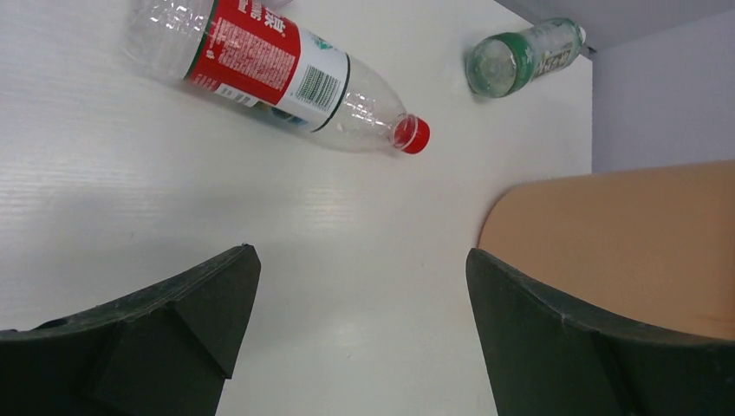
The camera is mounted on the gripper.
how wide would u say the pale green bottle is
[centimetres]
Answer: 5.3 cm
